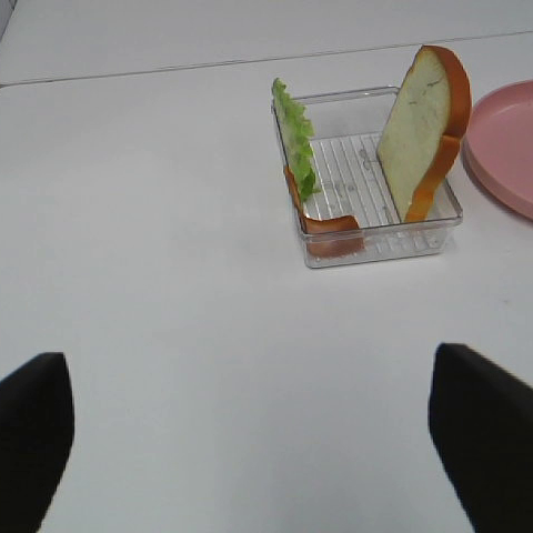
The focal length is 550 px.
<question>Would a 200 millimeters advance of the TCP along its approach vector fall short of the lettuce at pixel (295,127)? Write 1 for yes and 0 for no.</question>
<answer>1</answer>
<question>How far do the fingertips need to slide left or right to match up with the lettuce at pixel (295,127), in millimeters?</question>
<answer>Right by 48 millimeters</answer>
